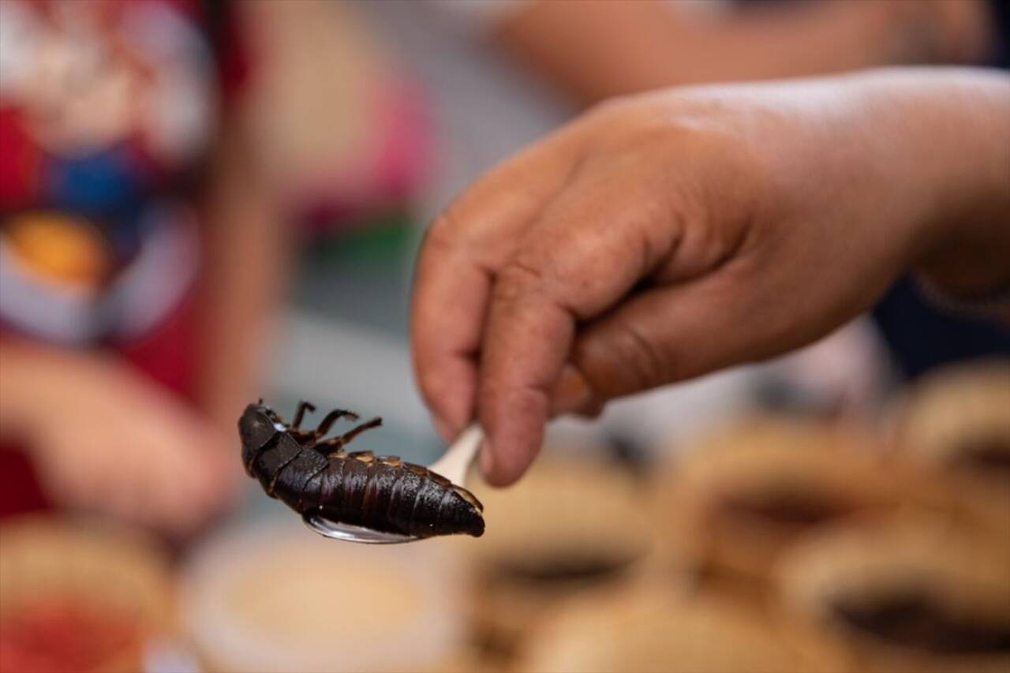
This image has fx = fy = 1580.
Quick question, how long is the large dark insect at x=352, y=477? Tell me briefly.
Roughly 0.07 m.

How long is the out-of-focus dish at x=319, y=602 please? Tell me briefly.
around 0.11 m

